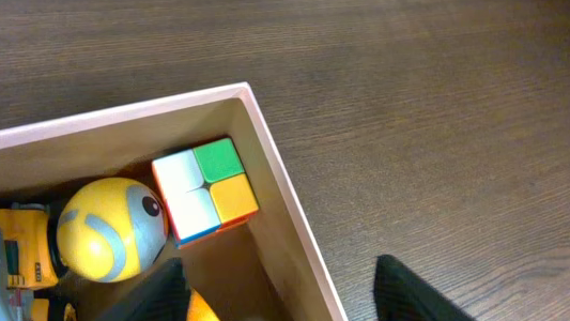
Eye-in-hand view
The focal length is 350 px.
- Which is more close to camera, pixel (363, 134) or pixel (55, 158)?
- pixel (55, 158)
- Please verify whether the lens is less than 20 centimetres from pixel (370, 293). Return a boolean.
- false
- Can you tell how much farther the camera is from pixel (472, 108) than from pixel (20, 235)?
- approximately 20.3 centimetres
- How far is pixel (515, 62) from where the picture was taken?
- approximately 43.1 centimetres
